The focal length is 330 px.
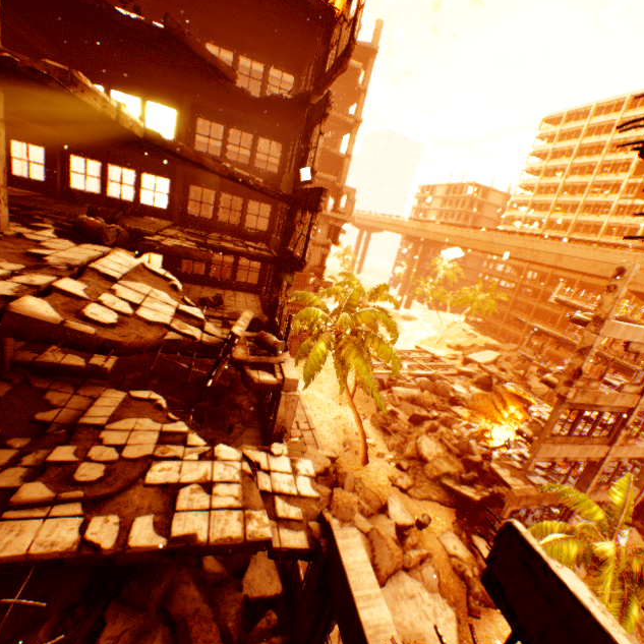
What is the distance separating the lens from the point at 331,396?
2980cm

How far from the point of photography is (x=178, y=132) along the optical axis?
598 inches

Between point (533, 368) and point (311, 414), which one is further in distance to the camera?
point (533, 368)

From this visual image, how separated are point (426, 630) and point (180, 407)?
12761 mm

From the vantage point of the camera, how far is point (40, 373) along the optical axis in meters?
8.12

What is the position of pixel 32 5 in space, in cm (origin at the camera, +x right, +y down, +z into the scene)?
(-844, -920, 946)

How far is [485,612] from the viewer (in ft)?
48.9

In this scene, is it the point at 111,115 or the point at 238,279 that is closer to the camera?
the point at 111,115

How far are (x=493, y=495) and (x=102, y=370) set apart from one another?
73.9 ft

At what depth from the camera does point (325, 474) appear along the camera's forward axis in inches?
744

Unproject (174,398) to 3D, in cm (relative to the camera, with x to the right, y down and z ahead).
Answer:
(-512, 265, 1129)

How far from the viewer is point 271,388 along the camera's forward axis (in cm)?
996

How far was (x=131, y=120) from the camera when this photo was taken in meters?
7.47

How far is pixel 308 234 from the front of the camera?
1026cm

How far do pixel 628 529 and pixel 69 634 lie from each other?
2629cm

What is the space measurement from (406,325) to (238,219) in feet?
168

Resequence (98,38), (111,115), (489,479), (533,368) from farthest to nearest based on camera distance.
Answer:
(533,368), (489,479), (98,38), (111,115)

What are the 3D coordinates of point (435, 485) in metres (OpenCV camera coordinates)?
(7.21, 10.40, 20.66)

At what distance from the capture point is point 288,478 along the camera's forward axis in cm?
690

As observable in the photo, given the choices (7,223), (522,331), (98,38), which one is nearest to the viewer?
(7,223)

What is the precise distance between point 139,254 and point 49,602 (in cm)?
837

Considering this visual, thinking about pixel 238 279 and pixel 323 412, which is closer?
pixel 323 412

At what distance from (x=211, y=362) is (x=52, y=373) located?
8049mm
